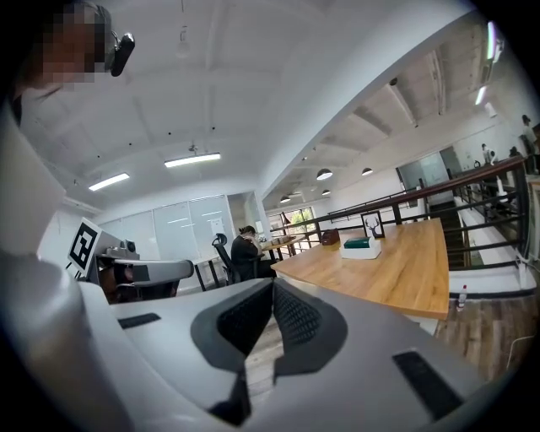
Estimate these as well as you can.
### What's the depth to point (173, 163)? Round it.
Looks like 2.3 m.

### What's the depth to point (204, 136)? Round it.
Looks like 2.7 m.

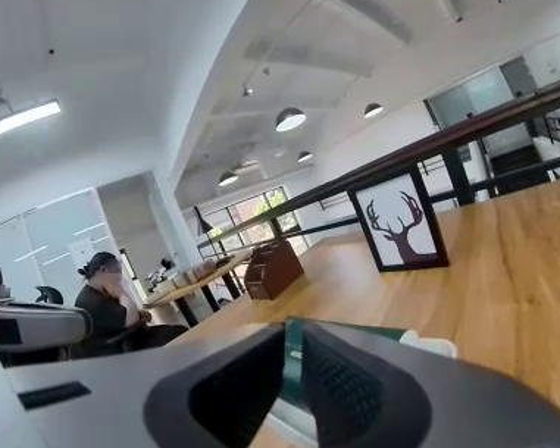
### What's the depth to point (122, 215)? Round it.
Looks like 3.4 m.

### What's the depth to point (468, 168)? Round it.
Looks like 3.6 m.

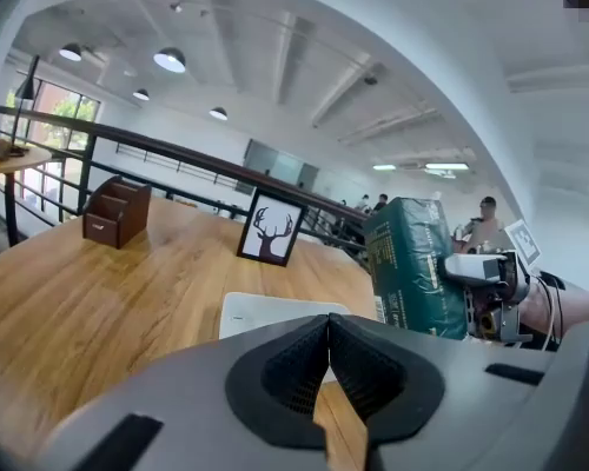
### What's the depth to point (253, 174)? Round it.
Looks like 0.9 m.

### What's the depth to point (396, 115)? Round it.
Looks like 3.1 m.

